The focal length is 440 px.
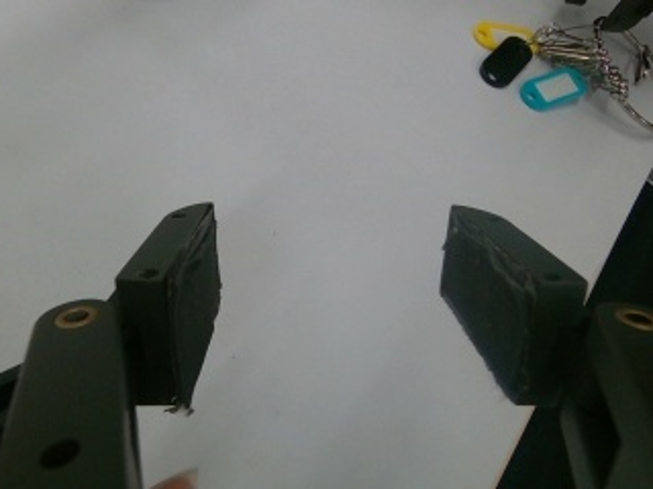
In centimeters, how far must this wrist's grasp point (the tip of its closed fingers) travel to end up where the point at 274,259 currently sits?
9.0

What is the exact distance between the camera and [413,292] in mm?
208

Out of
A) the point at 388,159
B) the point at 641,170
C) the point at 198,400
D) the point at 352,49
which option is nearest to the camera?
the point at 198,400

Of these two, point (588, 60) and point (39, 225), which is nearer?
point (39, 225)

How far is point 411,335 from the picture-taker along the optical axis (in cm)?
19.9

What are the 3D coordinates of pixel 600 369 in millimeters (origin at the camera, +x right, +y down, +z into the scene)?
(42, 19, 69)

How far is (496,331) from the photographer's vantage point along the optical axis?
90mm

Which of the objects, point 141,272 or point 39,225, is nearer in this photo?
point 141,272

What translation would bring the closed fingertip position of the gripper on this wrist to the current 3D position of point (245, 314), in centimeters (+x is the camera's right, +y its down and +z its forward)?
(-3.3, 3.4, 7.3)

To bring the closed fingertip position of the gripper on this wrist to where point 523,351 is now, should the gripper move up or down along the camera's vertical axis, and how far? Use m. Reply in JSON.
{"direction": "down", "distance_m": 0.024}

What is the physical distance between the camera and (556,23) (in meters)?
0.325

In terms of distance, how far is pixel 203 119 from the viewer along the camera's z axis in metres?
0.211

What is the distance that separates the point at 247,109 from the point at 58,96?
0.283 ft

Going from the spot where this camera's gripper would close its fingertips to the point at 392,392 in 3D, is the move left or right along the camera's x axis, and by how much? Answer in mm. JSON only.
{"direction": "right", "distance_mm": 28}

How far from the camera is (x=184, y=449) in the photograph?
156 millimetres

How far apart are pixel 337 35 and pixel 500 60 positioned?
104mm

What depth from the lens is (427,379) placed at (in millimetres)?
194

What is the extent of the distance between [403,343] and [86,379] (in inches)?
6.10

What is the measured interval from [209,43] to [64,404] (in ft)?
0.712

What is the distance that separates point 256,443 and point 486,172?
184 millimetres

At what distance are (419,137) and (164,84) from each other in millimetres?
136

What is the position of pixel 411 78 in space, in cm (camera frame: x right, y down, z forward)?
(4.9, -9.7, 26.2)

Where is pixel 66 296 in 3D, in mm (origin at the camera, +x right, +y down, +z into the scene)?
(-99, 20, 164)

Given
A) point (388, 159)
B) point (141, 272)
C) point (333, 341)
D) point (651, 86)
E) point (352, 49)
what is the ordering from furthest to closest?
1. point (651, 86)
2. point (352, 49)
3. point (388, 159)
4. point (333, 341)
5. point (141, 272)

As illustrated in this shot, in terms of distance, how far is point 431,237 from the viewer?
0.730 ft

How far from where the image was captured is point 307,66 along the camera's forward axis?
242 millimetres

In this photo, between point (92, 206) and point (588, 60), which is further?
point (588, 60)
